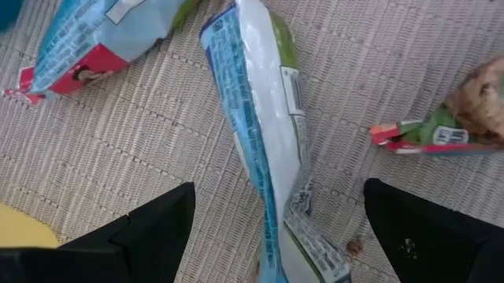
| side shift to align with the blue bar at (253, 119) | left: 10 mm |
